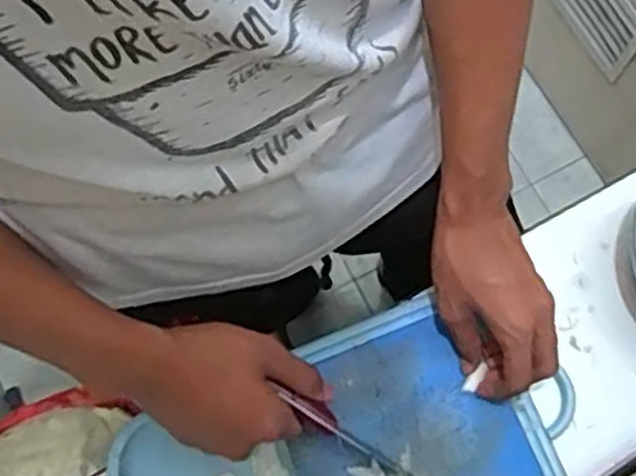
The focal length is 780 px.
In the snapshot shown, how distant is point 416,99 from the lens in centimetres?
50.9

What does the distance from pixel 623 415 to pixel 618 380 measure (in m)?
0.026

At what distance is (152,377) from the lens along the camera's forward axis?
1.607 ft

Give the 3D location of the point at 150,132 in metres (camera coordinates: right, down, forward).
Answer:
(-0.078, -0.051, 0.377)

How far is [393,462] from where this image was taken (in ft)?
1.913

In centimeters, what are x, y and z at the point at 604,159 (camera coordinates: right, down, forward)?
(54.3, -15.0, 142.4)

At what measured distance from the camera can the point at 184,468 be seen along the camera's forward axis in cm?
60.9

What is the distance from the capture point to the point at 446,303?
538mm

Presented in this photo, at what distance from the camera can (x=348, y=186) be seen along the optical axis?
50.2cm

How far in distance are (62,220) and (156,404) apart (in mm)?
135

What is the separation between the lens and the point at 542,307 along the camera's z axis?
52.0 centimetres

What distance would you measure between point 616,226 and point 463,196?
8.04 inches

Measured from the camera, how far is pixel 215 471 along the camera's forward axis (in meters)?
0.602

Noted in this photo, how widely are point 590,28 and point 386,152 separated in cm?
88.3

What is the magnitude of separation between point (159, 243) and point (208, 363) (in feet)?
0.274

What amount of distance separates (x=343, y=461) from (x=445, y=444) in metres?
0.075

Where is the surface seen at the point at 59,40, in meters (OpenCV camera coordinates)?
(-0.102, -0.080, 0.316)

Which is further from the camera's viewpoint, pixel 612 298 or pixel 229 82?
pixel 612 298

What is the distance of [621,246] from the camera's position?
0.630 m
